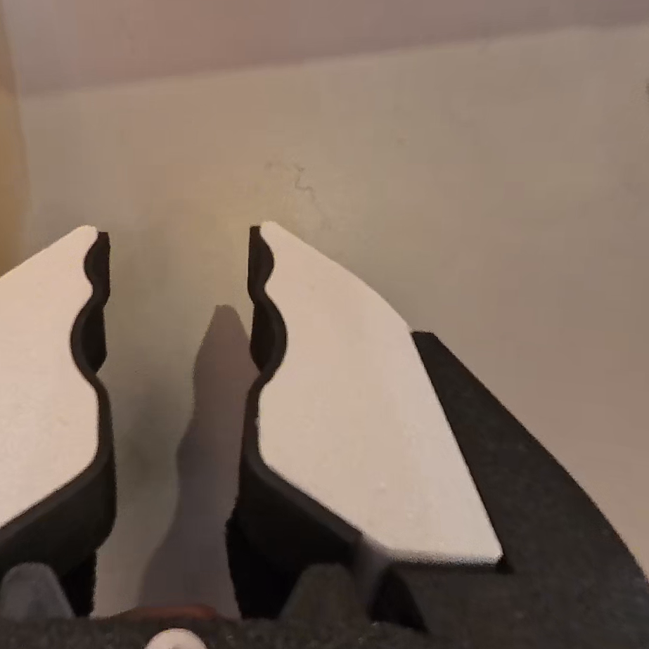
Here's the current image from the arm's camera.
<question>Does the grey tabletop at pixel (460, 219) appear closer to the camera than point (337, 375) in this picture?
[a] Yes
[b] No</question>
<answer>[b] No</answer>
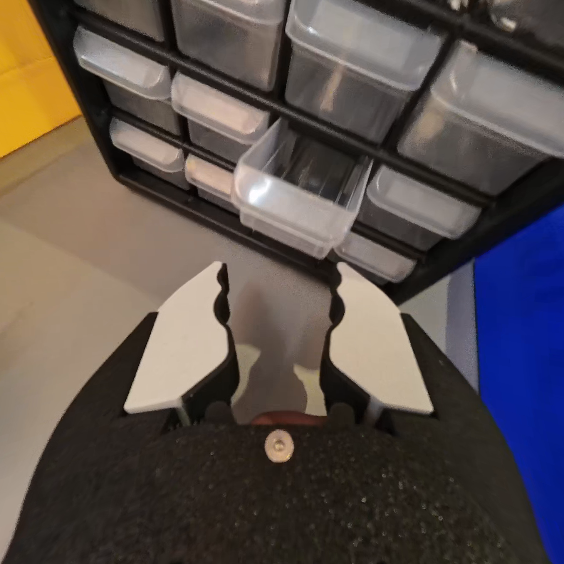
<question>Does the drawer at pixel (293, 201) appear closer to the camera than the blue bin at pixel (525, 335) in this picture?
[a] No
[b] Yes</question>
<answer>[b] Yes</answer>
